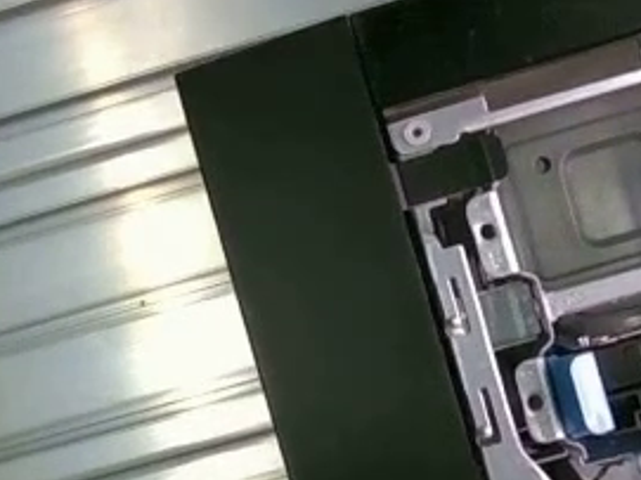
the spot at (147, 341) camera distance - 14 inches
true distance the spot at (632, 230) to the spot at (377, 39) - 8 inches
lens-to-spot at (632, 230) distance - 13 inches
